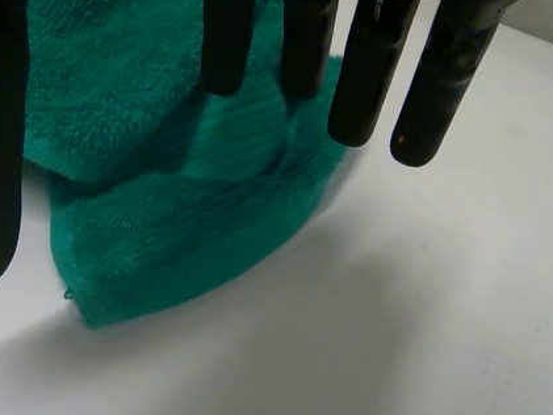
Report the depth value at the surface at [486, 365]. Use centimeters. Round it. 17 centimeters.
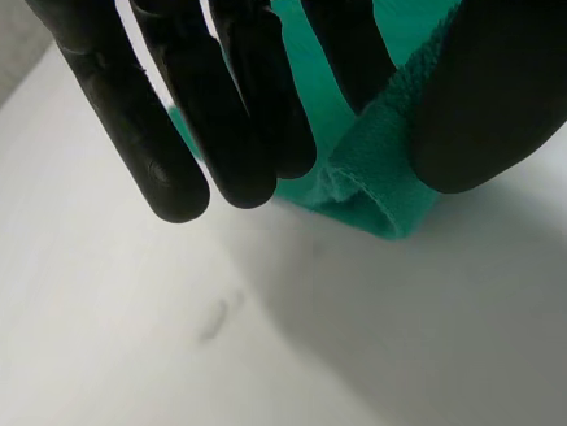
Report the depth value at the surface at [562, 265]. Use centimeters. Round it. 14 centimeters.
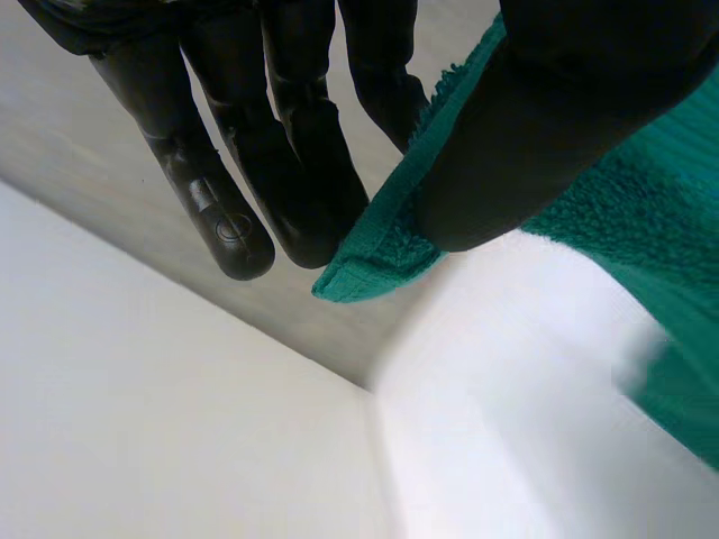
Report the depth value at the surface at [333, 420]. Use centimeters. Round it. 60 centimeters.
